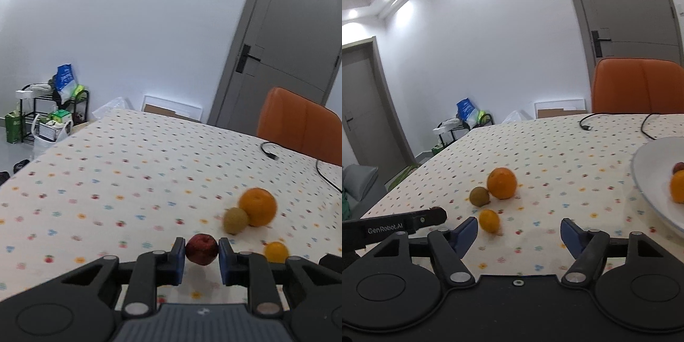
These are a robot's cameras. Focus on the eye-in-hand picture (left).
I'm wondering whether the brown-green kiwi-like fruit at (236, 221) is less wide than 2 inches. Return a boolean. True
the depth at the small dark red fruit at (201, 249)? 5.4 inches.
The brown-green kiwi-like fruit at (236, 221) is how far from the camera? 8.3 inches.
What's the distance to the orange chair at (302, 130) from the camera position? 28.0 inches.
